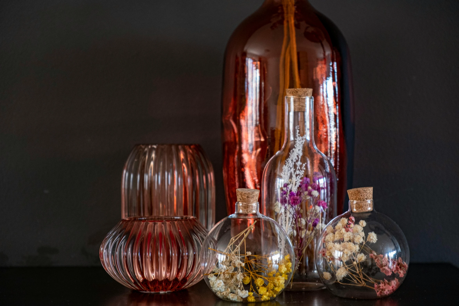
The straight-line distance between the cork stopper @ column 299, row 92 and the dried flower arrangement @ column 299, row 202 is 11.4 cm.
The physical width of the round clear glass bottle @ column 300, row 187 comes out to 7.5 cm.
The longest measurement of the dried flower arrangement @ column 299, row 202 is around 14.5 cm.
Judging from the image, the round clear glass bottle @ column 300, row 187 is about 20.7 cm long.
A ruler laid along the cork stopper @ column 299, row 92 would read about 2.8 cm.
